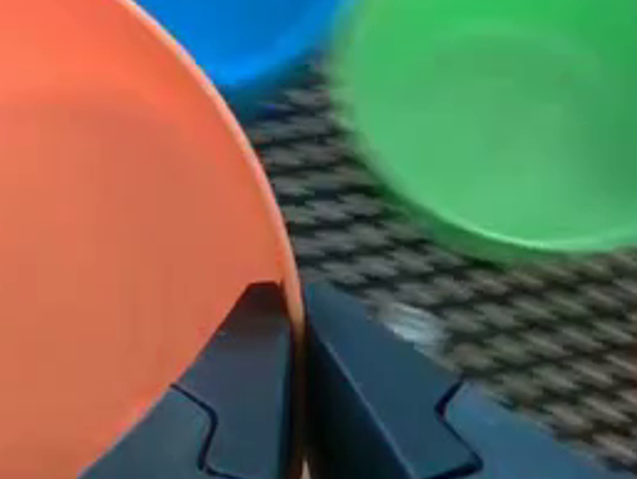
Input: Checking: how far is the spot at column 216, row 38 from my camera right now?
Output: 295 millimeters.
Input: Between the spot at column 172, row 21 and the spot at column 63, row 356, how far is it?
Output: 187 millimeters.
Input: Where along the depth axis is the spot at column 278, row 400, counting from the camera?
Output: 73 millimeters.
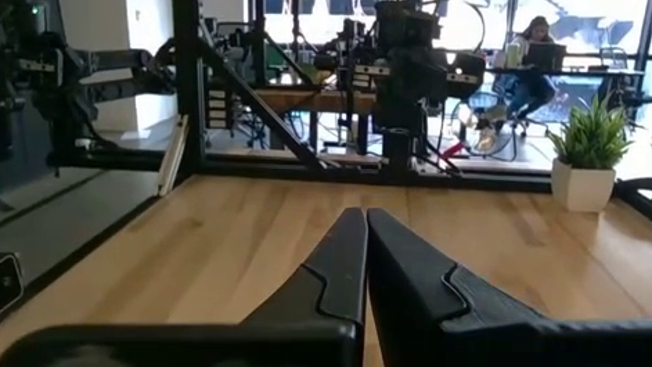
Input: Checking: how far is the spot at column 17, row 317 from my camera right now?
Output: 408 millimeters.
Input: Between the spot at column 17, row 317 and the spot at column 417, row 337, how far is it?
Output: 453 millimeters.
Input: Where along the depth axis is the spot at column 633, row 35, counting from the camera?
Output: 4122 millimeters.
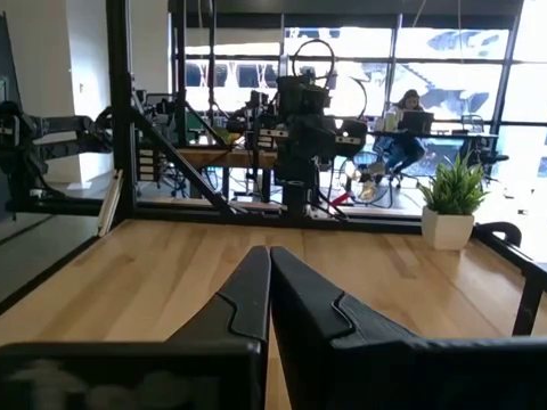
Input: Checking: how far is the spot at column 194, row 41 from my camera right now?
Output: 4644 millimeters.
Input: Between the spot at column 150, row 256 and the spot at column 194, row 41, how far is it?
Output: 4661 millimeters.
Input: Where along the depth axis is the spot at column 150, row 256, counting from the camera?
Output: 600 millimeters.
